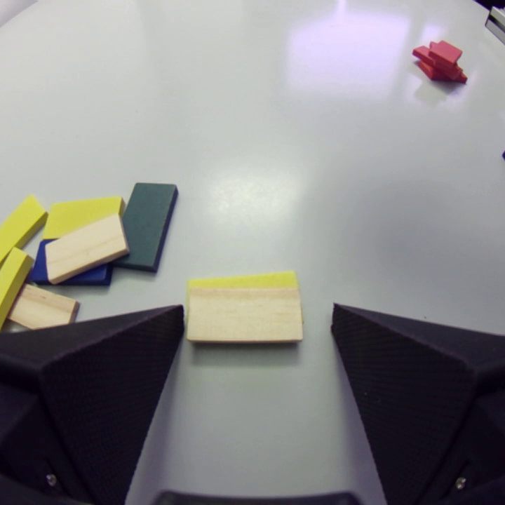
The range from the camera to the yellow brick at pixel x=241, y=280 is 12.3 cm.
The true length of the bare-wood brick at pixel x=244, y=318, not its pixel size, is 4.1 cm.
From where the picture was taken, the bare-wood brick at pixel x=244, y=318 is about 11.3 cm away.
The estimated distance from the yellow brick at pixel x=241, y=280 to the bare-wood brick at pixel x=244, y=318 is 1.6 cm.
